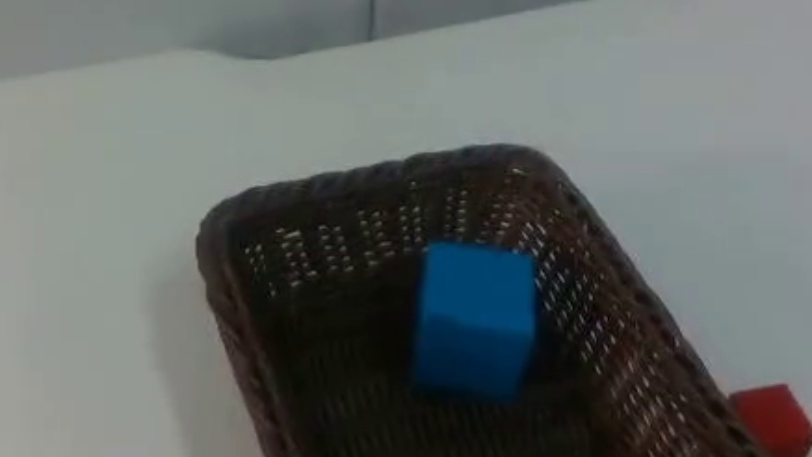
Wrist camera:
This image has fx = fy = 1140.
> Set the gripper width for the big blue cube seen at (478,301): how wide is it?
approx. 0.05 m
